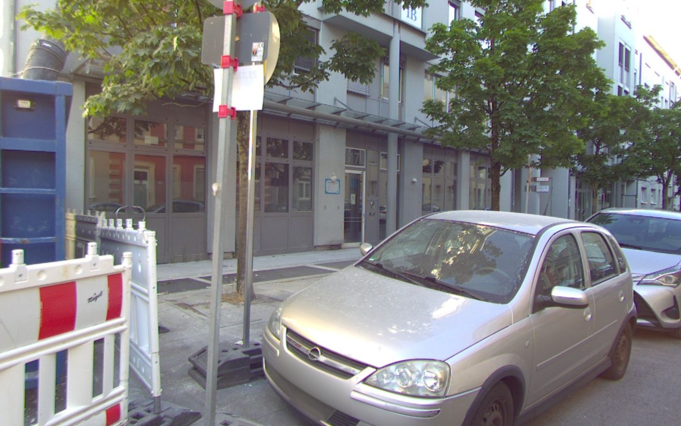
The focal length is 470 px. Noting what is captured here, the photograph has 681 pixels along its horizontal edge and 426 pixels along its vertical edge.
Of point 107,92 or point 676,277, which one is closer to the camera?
point 107,92

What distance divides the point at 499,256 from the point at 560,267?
3.04ft

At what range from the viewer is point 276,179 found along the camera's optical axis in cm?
1433

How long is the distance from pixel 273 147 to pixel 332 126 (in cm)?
225

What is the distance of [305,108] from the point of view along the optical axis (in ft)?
35.8

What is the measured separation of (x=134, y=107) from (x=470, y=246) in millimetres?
7945

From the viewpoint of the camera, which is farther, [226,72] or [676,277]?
[676,277]

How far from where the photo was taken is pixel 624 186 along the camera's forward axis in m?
33.0

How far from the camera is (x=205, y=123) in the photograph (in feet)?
34.2

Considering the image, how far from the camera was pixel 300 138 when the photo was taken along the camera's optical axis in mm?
12565

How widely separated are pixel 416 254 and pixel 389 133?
11.0 meters

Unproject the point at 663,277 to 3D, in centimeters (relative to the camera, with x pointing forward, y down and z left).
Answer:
(591, 74, -381)

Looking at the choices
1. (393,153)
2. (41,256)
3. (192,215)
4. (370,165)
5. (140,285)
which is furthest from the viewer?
(370,165)

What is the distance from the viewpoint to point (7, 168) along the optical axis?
288 cm

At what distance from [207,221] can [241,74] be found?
8.63 meters

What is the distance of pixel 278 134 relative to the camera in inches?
473

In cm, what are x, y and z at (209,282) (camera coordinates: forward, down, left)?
(757, 110, 215)

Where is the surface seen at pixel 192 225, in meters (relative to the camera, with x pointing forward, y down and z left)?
(10.28, 0.27, 3.32)

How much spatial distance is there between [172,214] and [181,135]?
6.07 metres

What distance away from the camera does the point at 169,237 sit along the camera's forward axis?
388 inches

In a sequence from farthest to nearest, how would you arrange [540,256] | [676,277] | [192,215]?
[192,215]
[676,277]
[540,256]

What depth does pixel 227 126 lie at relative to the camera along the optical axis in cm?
243
